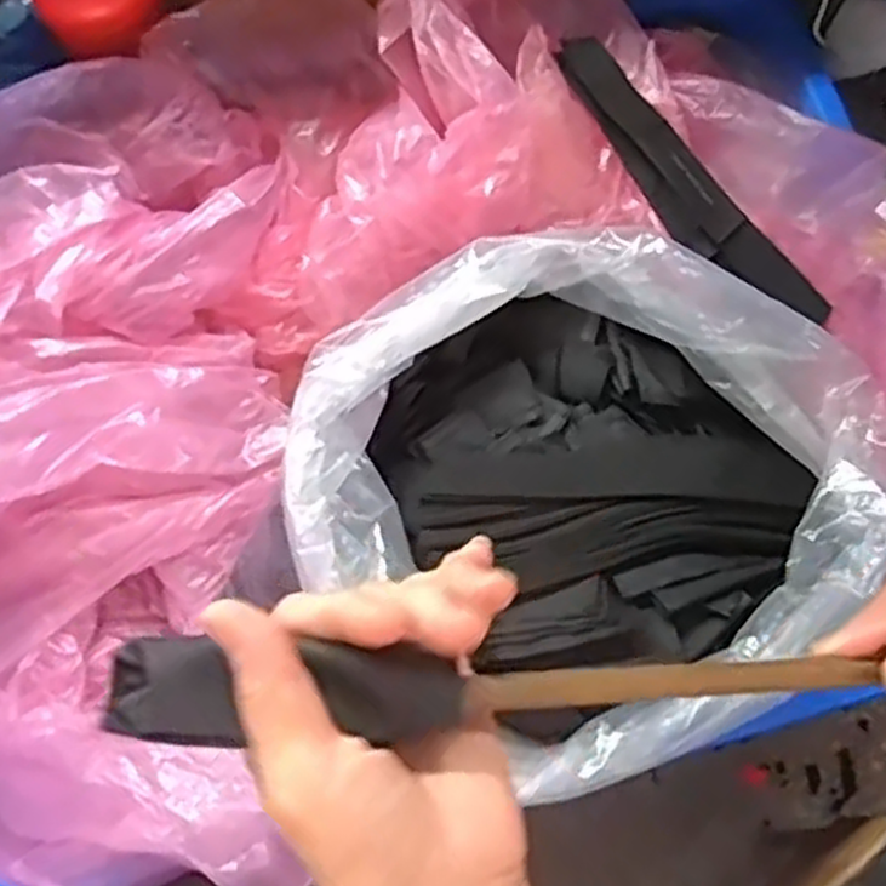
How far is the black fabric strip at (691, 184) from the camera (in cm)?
75.8
